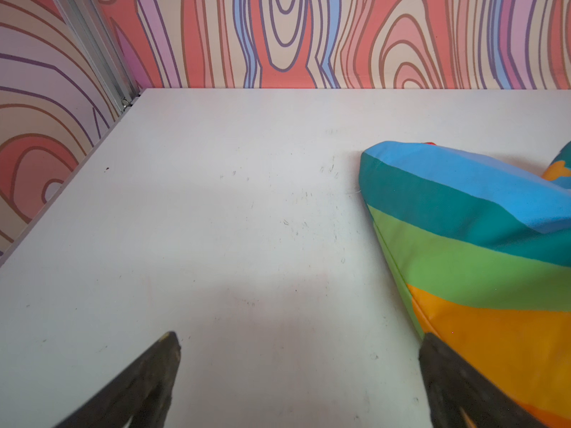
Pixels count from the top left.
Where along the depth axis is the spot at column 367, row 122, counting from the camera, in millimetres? 310 mm.
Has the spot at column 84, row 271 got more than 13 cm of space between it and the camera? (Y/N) Y
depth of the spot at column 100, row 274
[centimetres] Estimated at 19.1 cm.
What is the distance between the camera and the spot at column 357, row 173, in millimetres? Roughly 249 mm.
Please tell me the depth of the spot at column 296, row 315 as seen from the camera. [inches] Roughly 6.5 in from the viewpoint.
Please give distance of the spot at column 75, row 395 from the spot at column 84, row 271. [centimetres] About 8.3 cm.
